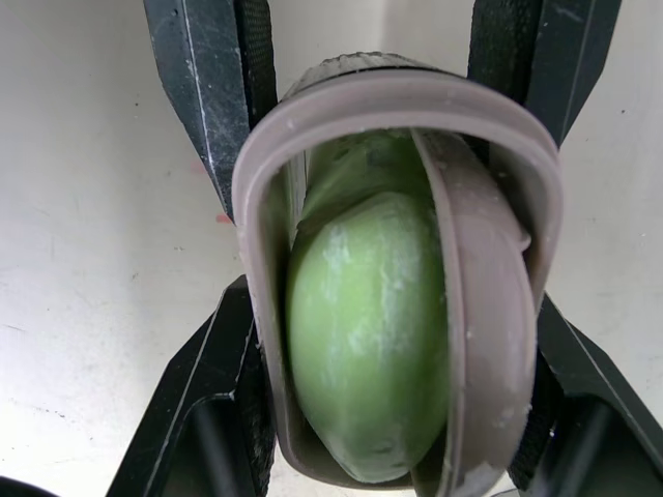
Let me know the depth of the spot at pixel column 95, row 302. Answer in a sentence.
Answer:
The spot at pixel column 95, row 302 has a depth from the camera of 13.8cm.
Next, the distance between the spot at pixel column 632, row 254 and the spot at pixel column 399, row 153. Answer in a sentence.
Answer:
Taking depth into account, the spot at pixel column 632, row 254 and the spot at pixel column 399, row 153 are 12.1cm apart.
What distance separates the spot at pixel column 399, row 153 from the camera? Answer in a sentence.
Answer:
Along the camera's viewing axis, the spot at pixel column 399, row 153 is 6.4cm out.
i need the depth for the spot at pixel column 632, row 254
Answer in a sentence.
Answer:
The depth of the spot at pixel column 632, row 254 is 13.8cm.
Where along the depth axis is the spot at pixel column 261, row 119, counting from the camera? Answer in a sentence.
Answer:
By my estimate, the spot at pixel column 261, row 119 is 6.1cm from the camera.
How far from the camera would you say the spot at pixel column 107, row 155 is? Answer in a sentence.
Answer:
From where the picture was taken, the spot at pixel column 107, row 155 is about 12.3cm away.
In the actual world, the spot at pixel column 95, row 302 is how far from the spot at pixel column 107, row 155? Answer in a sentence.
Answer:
The segment joining the spot at pixel column 95, row 302 and the spot at pixel column 107, row 155 has a length of 5.1cm.
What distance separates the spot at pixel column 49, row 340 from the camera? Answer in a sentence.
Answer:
The depth of the spot at pixel column 49, row 340 is 14.2cm.
